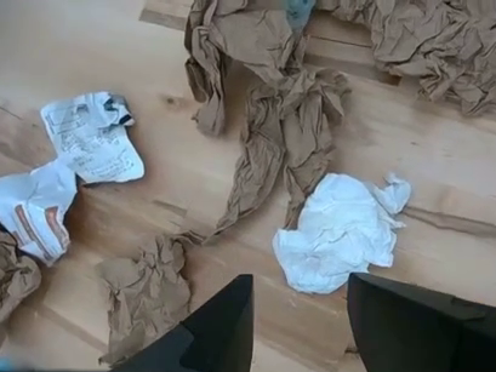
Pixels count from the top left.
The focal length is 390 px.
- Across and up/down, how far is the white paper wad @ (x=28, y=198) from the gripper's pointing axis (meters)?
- 0.180 meters left, 0.028 meters down
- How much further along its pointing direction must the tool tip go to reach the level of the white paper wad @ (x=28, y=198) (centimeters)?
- ~17.3 centimeters
